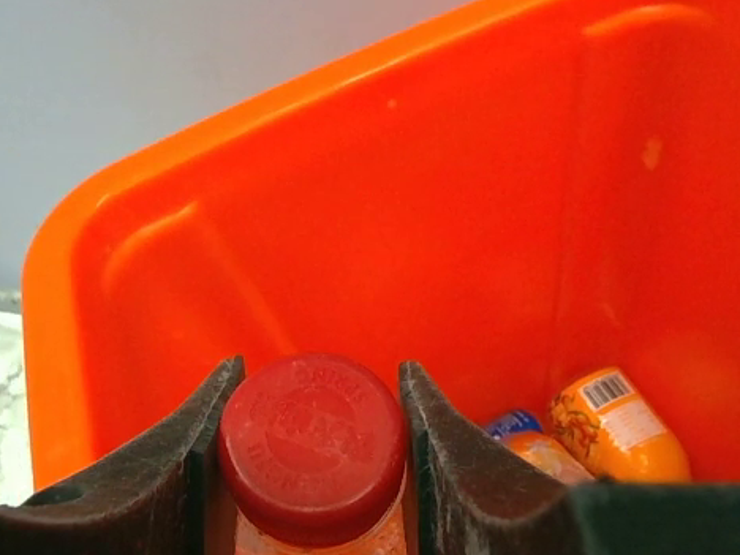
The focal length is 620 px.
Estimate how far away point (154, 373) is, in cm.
24.6
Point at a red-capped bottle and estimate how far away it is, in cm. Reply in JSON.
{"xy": [312, 430], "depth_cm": 10.8}
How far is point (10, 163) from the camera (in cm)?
53.3
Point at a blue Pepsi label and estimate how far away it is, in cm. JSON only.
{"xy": [516, 422], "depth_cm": 46.6}
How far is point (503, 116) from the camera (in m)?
0.267
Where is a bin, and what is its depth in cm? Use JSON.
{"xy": [590, 169], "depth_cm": 31.0}
